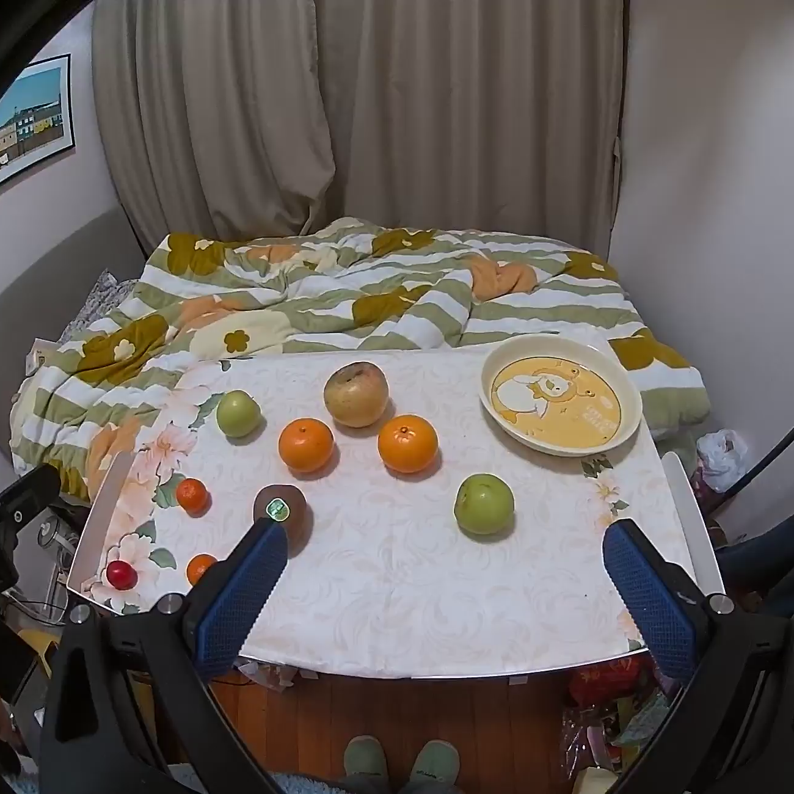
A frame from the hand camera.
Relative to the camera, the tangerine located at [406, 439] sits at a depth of 13.7 inches.
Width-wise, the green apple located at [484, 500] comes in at 2.0 inches.
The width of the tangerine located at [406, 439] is 2.2 inches.
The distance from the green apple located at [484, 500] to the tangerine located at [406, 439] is 3.7 inches.
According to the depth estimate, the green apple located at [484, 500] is 12.0 inches from the camera.
